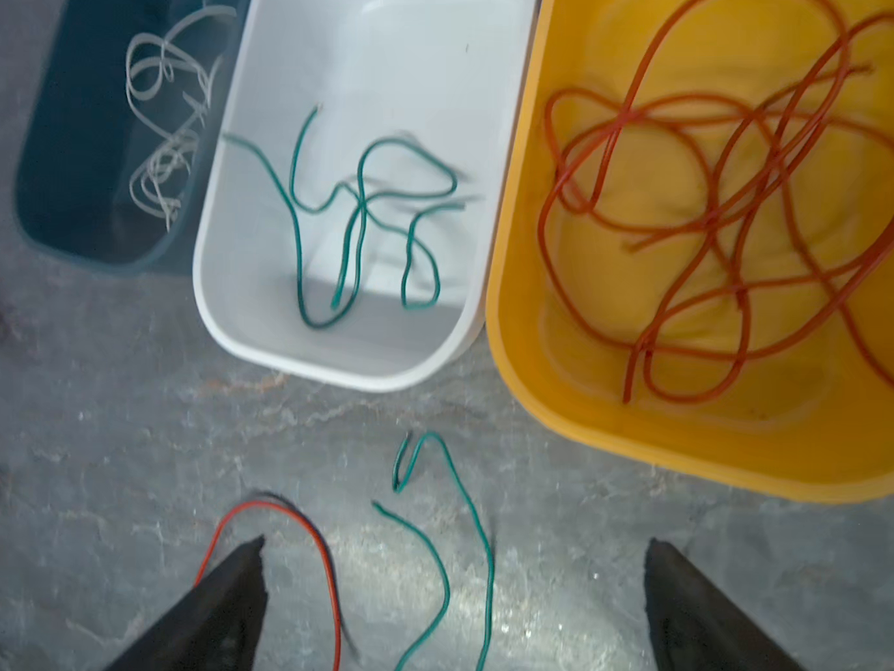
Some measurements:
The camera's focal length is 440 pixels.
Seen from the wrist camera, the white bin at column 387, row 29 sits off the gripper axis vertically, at 11.6 cm up.
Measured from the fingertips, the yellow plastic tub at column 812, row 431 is 18.0 cm away.
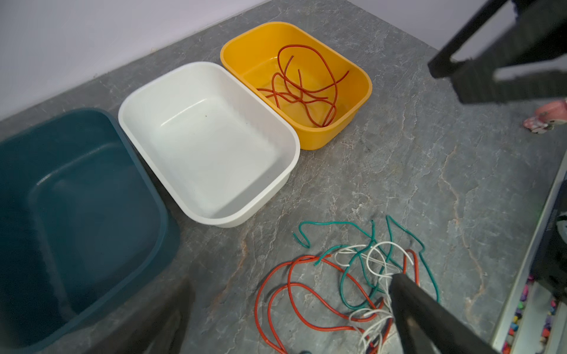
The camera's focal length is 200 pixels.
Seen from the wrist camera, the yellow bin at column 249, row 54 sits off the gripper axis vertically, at 10.8 cm up.
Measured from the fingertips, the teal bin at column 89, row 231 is 30.8 cm away.
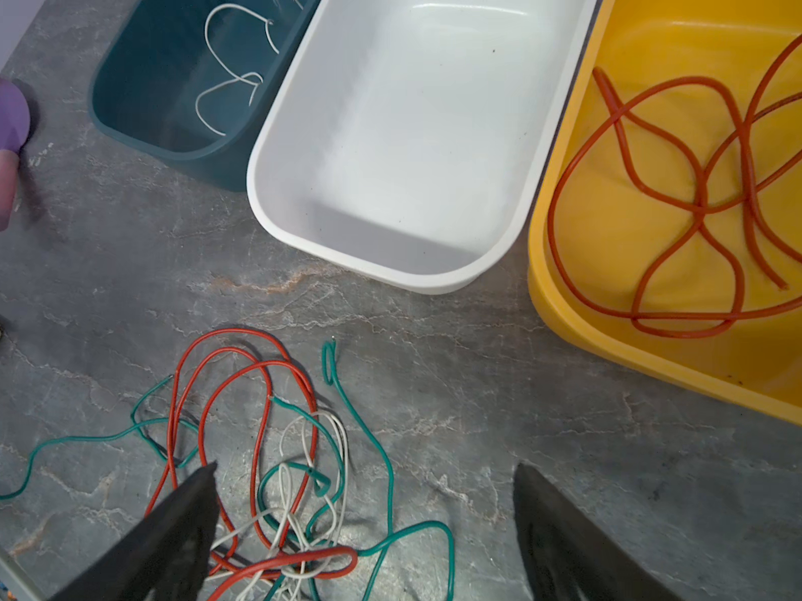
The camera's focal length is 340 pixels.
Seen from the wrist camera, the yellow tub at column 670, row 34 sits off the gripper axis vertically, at 12.9 cm up.
